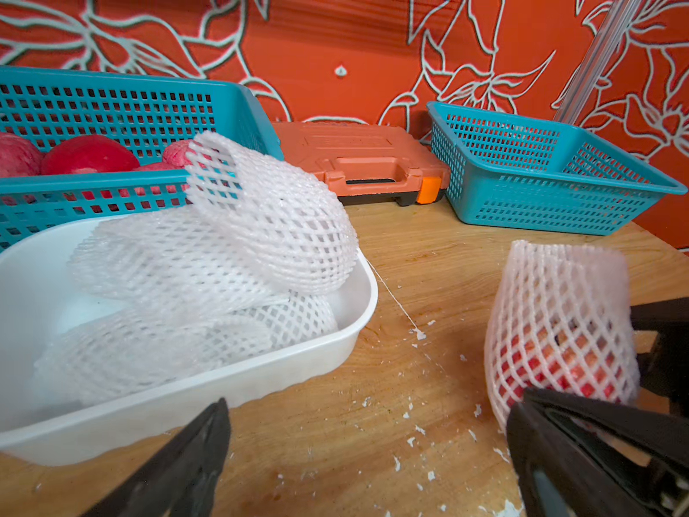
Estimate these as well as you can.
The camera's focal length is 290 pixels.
> How much lateral travel brings the tool tip in line with the white tray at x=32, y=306? A rough figure will do.
Left: 24 centimeters
> How far forward along the approach axis does the white tray sit relative to the gripper's fingertips? A rough figure will do.
Roughly 10 centimeters
